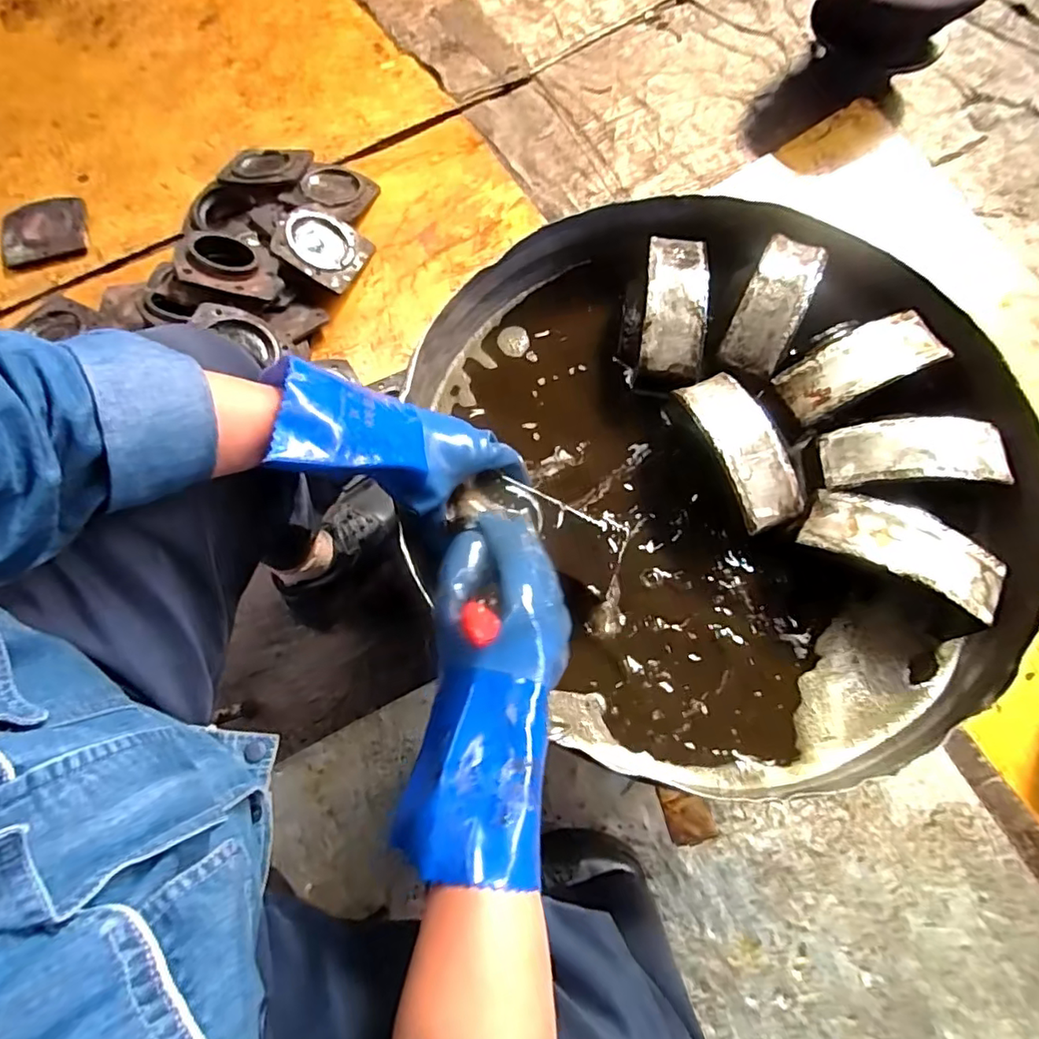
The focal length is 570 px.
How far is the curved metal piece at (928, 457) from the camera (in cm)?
51.4
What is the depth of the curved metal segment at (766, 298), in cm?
57.4
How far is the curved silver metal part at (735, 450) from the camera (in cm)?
53.3
